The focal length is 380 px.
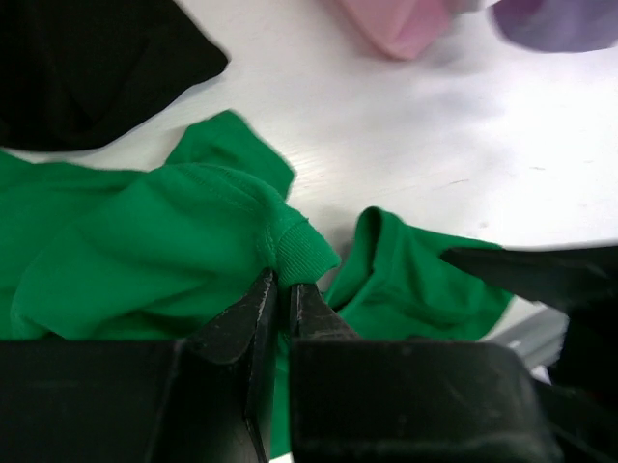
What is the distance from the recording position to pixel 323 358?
0.033 m

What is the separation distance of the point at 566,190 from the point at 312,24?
13.14 inches

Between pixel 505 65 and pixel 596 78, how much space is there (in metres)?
0.147

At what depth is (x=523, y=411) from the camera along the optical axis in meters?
0.031

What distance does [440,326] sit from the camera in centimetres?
32.3

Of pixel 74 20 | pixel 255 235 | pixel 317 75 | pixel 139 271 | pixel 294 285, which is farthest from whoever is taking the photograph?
pixel 317 75

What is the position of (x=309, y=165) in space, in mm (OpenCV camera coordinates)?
(7, -59, 321)

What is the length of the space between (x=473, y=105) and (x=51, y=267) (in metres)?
0.394

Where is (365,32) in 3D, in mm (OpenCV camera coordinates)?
(54, -173, 320)

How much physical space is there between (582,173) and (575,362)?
34.1 cm

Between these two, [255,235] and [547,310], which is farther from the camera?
[547,310]

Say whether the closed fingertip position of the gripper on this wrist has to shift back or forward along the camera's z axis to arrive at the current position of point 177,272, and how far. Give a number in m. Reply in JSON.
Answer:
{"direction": "forward", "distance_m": 0.031}

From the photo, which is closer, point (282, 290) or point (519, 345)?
point (282, 290)

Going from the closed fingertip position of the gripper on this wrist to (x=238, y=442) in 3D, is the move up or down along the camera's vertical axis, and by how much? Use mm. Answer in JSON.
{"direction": "down", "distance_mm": 21}

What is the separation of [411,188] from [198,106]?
7.92 inches

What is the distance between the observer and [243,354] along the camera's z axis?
0.068 meters

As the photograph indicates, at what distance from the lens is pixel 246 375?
66 mm

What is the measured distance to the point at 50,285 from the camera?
0.192m

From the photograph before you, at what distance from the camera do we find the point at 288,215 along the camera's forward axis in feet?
0.474

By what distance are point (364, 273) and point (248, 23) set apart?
0.743 feet

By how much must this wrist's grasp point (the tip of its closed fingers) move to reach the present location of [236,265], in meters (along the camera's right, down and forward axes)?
(-0.023, -0.003, 0.016)

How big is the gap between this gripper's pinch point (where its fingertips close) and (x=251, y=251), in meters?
0.023

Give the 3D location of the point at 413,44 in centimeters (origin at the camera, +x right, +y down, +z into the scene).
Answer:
(9.8, -16.7, 33.0)

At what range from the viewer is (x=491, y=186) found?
15.26 inches

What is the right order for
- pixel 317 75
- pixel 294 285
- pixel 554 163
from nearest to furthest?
pixel 294 285, pixel 317 75, pixel 554 163

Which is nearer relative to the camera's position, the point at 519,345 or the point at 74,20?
the point at 74,20

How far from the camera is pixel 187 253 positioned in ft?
0.563
